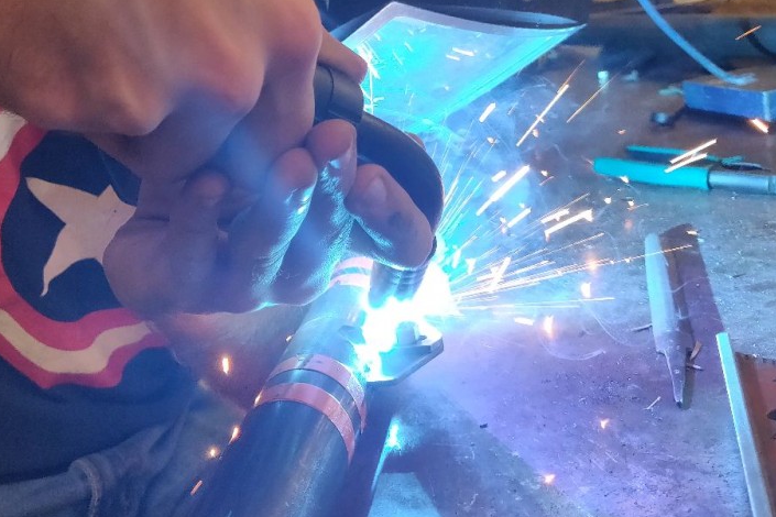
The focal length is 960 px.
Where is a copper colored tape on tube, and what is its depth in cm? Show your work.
Position in the image: (316, 404)
Edges: (264, 387), (353, 428)
Size in pixels = √((353 − 264)² + (428 − 387)²) = 98 px
Actual size ≈ 4.6 cm
Depth = focal length × actual size / size in pixels = 960 × 4.6 / 98 = 45.1 cm
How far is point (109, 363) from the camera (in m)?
0.551
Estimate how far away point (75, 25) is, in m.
0.299
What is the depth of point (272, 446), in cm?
43.3
